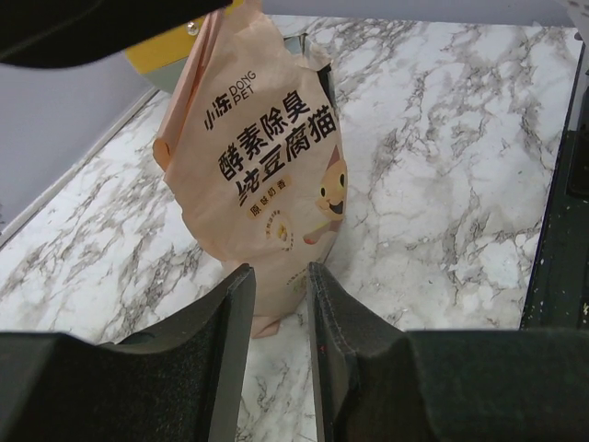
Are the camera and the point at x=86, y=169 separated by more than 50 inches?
Nope.
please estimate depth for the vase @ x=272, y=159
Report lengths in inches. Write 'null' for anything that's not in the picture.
null
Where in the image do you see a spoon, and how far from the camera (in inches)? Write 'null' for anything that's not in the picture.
null
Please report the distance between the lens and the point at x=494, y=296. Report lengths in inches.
14.5 inches.
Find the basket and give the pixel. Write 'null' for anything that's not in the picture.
null
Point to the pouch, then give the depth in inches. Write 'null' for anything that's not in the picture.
x=267, y=166, 11.9 inches
